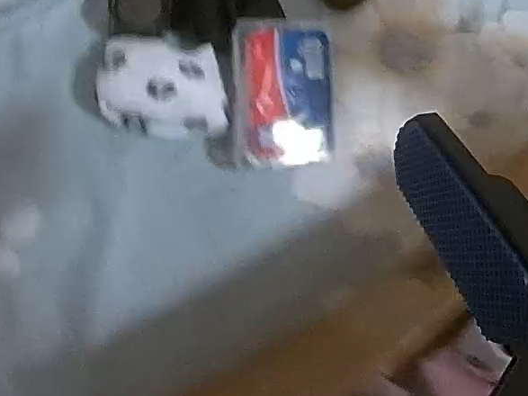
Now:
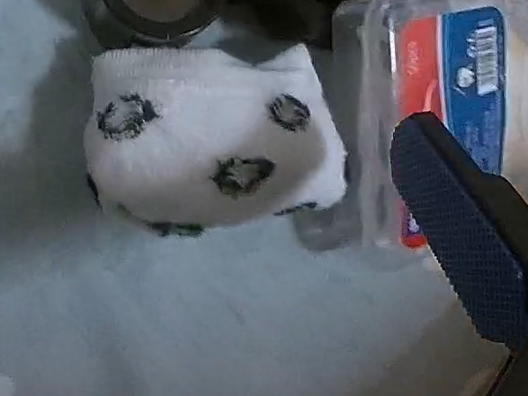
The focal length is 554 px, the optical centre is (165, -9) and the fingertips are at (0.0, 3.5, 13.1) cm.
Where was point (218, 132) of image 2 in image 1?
[152, 69]
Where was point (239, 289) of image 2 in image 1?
[173, 183]
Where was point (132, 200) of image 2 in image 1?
[110, 98]
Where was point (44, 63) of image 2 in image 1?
[84, 51]
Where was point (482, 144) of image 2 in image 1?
[313, 108]
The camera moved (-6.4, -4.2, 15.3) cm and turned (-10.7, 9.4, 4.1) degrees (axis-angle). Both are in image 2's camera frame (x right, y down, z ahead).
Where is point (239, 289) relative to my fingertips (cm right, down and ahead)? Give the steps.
In image 1: (173, 183)
Lens distortion: too large to triangulate
Estimated depth ≈ 16.6 cm
Right of the camera ≈ 2.5 cm
Down from the camera ≈ 10.0 cm
From the fingertips = (right, down, depth) - fingertips = (2.5, 10.0, 16.6) - (0.0, 3.5, 13.1) = (2.5, 6.5, 3.5) cm
Between the fingers? no
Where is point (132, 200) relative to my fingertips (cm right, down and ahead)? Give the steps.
In image 1: (110, 98)
Lens distortion: large, but it mostly cancels out here
With the camera's turn undone = (110, 98) rotated by (10.7, -9.4, -4.1) degrees = (22, 2)
Disparity in y = 2 - 200 = -198 px
Pixels from centre = 2 - (-9) = 11 px
Depth = (focal length · move down - pixels from centre · move ahead) / disparity = (554 · (-4.2) - 11 · 15.3) / (-198) = (-2326.8 - 168.3) / (-198) = -2495.1 / (-198) = 12.6 cm
Right of the camera ≈ -0.8 cm
Down from the camera ≈ 5.0 cm
From the fingertips = (right, down, depth) - fingertips = (-0.8, 5.0, 12.6) - (0.0, 3.5, 13.1) = (-0.8, 1.5, -0.5) cm
Between the fingers? maybe
